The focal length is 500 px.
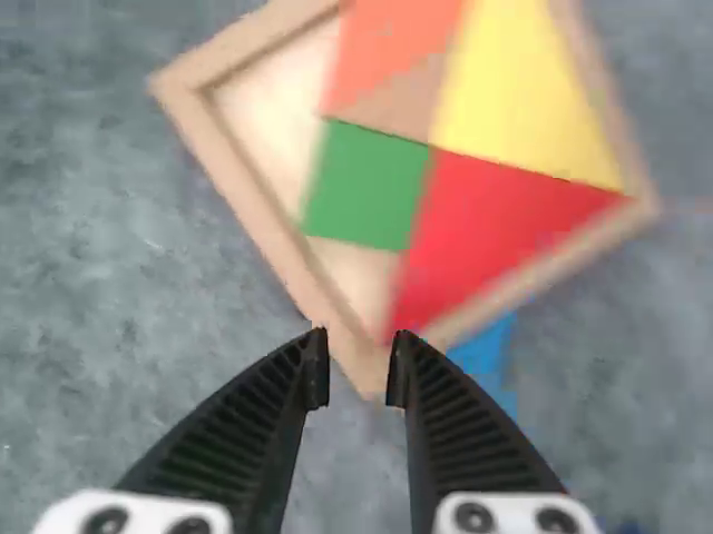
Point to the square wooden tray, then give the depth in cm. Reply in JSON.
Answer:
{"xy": [223, 124], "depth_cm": 15.8}

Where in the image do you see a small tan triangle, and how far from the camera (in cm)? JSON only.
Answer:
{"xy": [389, 112], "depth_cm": 15.8}

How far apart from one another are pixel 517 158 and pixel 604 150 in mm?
31

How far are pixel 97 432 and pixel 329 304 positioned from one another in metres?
0.09

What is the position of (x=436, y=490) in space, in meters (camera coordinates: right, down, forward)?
(0.011, 0.036, 0.082)

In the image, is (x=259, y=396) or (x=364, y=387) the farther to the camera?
(x=364, y=387)

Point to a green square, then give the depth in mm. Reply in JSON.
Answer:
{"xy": [362, 185], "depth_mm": 160}

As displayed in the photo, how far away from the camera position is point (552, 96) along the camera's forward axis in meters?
0.16

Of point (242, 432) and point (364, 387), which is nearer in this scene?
point (242, 432)

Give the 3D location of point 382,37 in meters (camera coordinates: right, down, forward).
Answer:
(0.005, -0.071, 0.154)

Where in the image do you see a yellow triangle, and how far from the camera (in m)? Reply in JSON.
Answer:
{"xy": [518, 100], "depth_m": 0.162}

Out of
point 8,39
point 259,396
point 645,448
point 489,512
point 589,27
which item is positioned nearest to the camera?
point 489,512

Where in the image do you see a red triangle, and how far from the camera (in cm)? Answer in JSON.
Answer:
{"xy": [491, 228], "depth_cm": 16.6}

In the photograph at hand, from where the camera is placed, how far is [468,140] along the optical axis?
0.16 m

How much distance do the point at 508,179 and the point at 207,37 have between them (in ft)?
0.35

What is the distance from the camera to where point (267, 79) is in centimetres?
15.9

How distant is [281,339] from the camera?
173mm

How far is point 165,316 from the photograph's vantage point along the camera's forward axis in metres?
0.17

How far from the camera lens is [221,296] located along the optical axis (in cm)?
16.9

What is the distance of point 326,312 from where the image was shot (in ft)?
0.54

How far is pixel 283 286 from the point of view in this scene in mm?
171

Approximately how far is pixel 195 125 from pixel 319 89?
40mm
